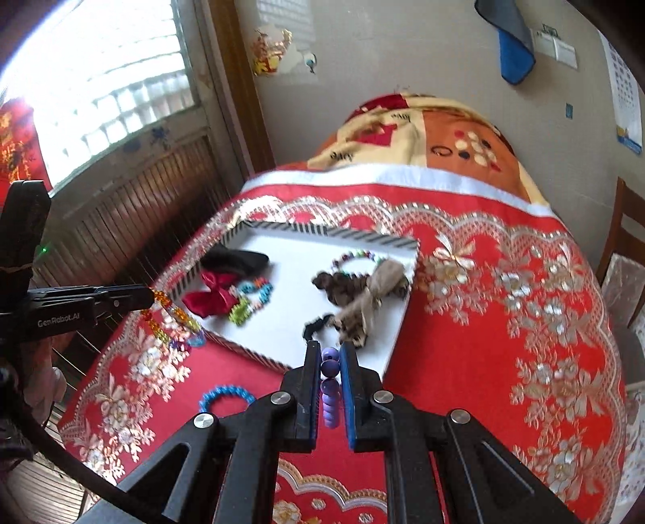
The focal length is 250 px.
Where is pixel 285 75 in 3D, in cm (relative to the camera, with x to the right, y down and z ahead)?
(-12.6, -68.0, 58.1)

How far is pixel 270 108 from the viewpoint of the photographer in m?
0.690

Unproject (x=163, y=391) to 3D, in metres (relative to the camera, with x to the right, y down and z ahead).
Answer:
(-0.212, 0.138, 0.255)

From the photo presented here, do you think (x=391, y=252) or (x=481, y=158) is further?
(x=481, y=158)

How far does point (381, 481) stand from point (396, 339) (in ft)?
0.466

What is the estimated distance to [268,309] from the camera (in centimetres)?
32.6

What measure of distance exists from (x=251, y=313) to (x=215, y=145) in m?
0.610

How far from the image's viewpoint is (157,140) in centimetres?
43.9

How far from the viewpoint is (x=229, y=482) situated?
3.8cm

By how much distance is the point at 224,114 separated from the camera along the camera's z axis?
61.7 centimetres

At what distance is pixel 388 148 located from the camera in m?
0.453

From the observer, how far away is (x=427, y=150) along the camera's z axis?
1.467ft

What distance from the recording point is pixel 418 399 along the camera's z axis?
0.705ft

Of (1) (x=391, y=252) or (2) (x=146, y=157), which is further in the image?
(2) (x=146, y=157)

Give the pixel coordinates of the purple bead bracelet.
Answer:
(330, 379)

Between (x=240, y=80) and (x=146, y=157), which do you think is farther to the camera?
(x=240, y=80)

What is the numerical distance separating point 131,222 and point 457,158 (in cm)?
74.8

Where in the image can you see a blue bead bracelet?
(226, 391)

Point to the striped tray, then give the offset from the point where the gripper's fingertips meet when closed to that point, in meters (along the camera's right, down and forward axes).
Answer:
(258, 356), offset (-0.070, 0.036, 0.115)

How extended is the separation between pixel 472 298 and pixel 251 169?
79.3cm
